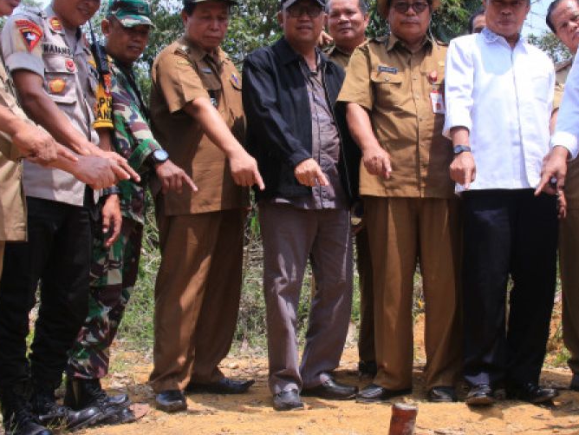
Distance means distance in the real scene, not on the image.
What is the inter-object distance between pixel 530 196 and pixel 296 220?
1.21 metres

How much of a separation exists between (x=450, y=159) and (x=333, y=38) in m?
1.40

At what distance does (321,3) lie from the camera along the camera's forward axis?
4355mm

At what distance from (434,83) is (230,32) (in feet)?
28.7

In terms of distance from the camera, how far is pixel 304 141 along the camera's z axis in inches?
171

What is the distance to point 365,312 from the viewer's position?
5013 mm

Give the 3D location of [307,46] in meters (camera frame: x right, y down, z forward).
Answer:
(0.10, -0.93, 4.46)

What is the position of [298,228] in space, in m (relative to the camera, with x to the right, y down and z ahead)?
(0.05, 0.06, 4.29)

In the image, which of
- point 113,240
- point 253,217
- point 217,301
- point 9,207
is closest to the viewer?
point 9,207

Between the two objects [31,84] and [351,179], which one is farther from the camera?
[351,179]

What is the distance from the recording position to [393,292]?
426cm

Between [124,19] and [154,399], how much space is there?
2.00 meters

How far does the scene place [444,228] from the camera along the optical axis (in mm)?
4229

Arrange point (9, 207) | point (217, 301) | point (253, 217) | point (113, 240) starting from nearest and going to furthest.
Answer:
point (9, 207), point (113, 240), point (217, 301), point (253, 217)

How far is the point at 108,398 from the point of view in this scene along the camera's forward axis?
4.01m

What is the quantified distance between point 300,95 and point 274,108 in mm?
210

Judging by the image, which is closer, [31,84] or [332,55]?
[31,84]

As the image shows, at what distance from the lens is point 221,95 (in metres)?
4.49

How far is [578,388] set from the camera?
4385 mm

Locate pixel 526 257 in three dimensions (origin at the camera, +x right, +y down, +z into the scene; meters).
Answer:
(1.21, 0.20, 4.08)

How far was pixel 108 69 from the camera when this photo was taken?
13.4ft

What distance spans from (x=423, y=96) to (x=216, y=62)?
1153 mm

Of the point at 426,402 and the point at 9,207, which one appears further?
the point at 426,402
